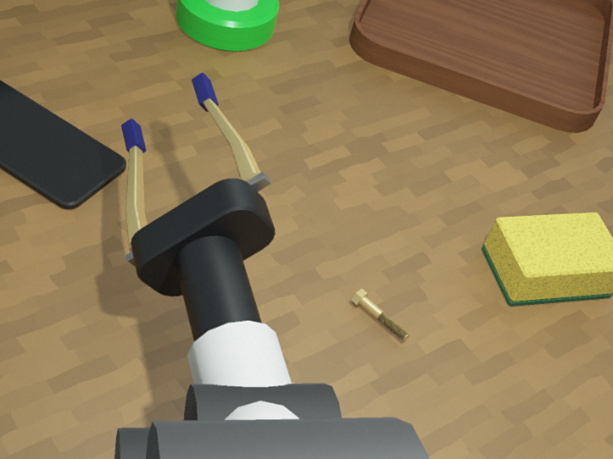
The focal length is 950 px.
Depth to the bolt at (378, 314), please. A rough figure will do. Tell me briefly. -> 0.72 m, roughly.
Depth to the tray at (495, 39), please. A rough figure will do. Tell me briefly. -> Estimated at 1.03 m.
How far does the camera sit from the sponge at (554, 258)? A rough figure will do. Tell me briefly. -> 0.76 m, roughly.
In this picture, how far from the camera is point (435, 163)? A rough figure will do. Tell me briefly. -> 0.87 m or so.
